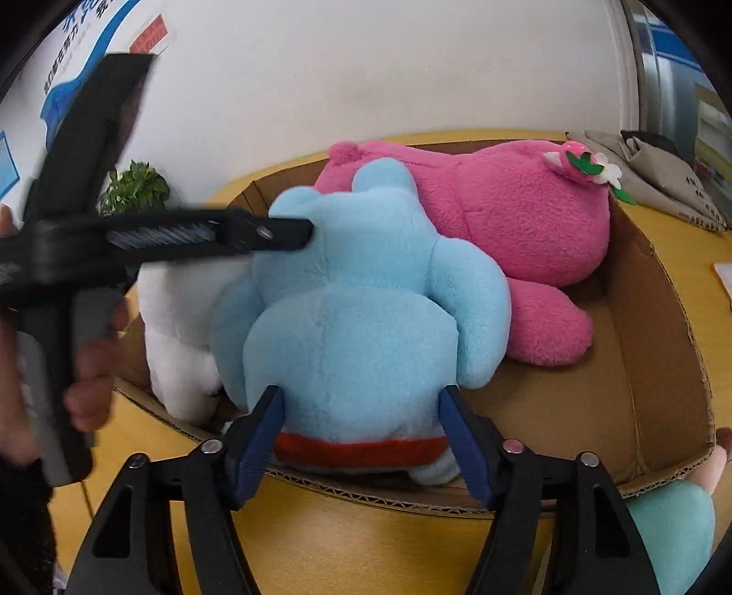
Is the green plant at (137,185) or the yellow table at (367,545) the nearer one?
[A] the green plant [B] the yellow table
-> B
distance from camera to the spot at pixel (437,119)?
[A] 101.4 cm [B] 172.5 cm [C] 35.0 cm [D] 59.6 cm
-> D
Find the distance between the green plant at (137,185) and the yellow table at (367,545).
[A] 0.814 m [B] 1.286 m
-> B
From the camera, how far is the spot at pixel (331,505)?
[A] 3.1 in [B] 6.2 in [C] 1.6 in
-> B
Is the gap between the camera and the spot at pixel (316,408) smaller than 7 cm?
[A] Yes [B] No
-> B
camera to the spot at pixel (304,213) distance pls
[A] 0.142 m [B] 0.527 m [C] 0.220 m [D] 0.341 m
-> A
